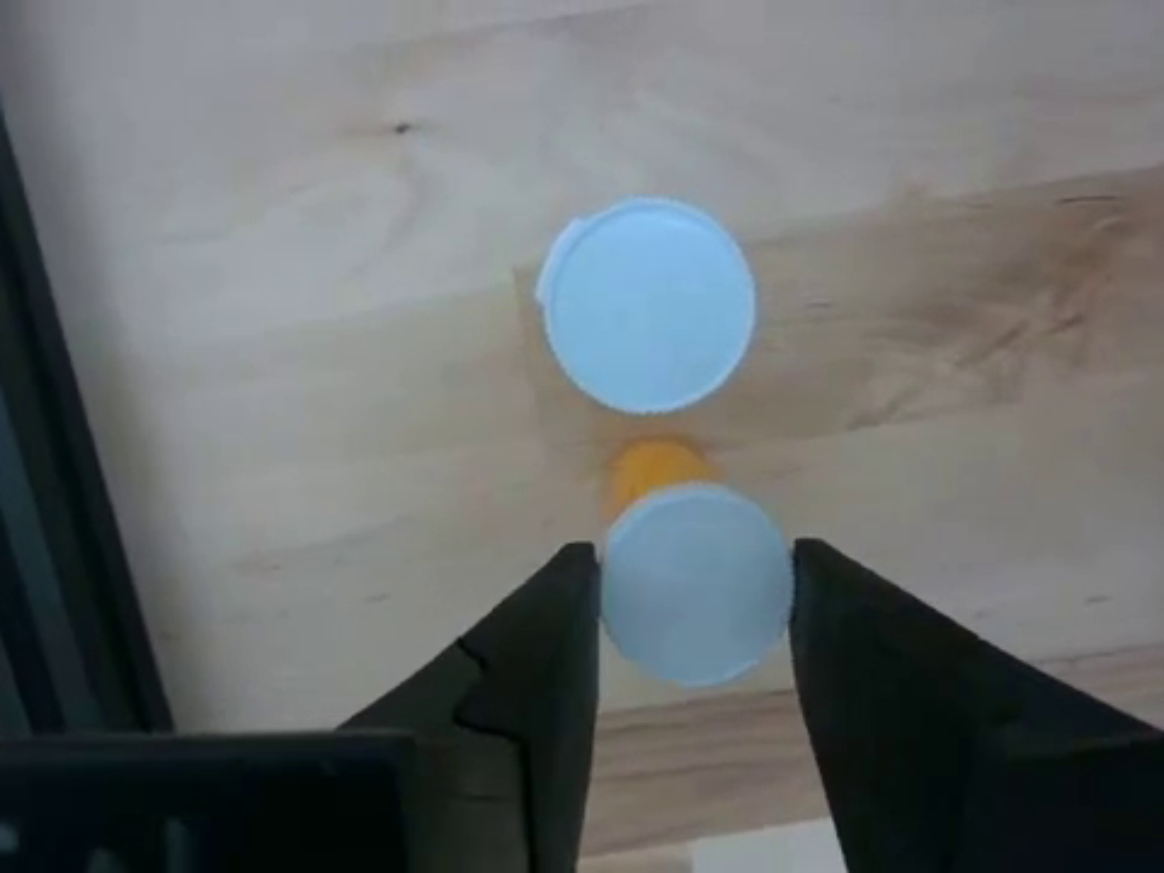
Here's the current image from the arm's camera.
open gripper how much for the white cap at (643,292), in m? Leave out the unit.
0.025

